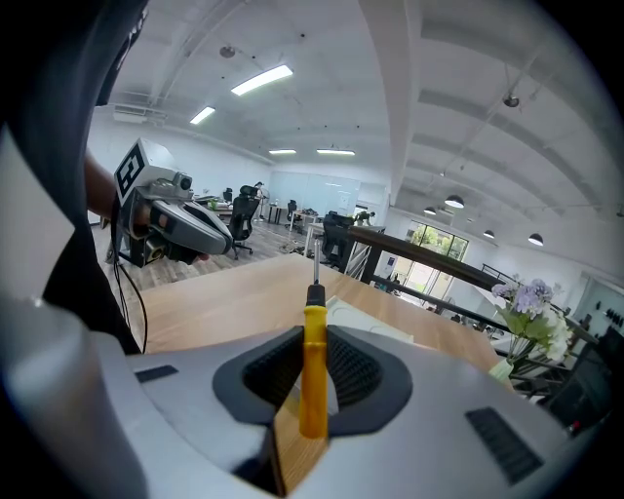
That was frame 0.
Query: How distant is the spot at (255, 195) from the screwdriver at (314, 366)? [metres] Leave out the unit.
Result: 2.48
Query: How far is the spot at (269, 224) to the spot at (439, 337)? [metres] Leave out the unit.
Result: 5.85
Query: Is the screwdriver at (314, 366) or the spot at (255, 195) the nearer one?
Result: screwdriver at (314, 366)
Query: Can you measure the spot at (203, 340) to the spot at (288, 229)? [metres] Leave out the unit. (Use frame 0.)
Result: 5.37
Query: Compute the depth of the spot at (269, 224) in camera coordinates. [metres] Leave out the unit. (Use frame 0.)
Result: 5.62
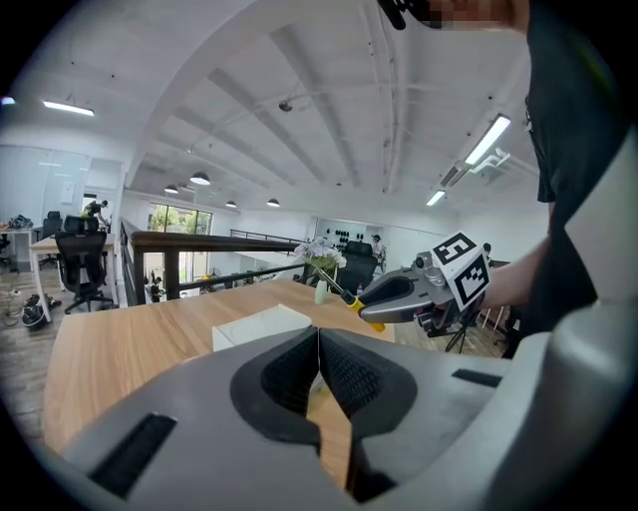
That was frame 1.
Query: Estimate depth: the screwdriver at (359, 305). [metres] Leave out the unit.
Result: 0.22
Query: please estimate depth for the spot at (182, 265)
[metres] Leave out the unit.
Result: 3.94
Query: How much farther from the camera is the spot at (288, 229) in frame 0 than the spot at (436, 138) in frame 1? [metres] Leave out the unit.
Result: 3.44
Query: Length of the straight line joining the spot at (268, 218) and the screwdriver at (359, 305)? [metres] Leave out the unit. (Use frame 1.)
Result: 6.57
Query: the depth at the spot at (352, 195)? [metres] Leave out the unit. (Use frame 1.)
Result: 5.52
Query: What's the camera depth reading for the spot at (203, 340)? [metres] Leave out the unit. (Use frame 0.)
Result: 0.26
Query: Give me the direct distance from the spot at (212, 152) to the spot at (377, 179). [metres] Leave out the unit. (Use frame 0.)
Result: 5.66
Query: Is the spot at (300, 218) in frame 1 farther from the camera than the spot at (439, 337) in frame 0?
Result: Yes
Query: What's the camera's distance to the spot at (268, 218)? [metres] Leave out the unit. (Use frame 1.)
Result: 6.20
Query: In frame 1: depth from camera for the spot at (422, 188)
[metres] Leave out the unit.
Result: 4.03
